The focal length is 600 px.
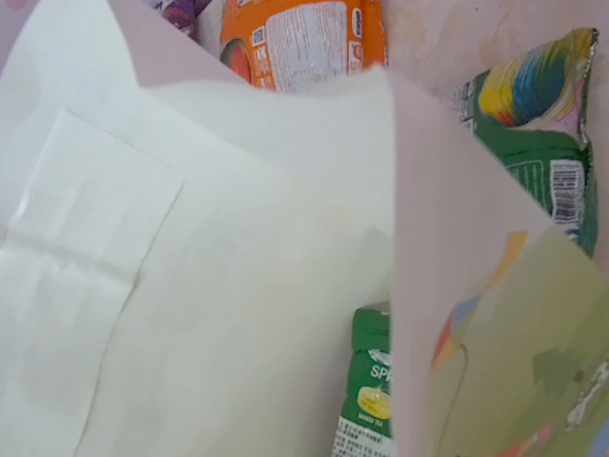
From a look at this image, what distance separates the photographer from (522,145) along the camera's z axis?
318 millimetres

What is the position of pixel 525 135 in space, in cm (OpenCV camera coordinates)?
(12.1, -4.6, 32.0)

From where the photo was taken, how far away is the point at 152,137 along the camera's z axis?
16.9 cm

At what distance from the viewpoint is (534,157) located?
1.023 feet

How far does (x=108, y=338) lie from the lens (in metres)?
0.19

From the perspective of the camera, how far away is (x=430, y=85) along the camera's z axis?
0.42 metres

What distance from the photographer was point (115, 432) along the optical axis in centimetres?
19.2

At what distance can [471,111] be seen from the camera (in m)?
0.35

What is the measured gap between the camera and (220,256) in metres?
0.20

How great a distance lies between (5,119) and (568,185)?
253mm

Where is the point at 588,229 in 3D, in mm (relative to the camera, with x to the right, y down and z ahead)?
(149, 0, 297)

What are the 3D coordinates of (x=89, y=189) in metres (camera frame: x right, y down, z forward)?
(-0.055, -0.008, 0.170)

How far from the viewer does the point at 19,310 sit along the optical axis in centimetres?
17.0

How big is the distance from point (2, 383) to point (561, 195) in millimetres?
260
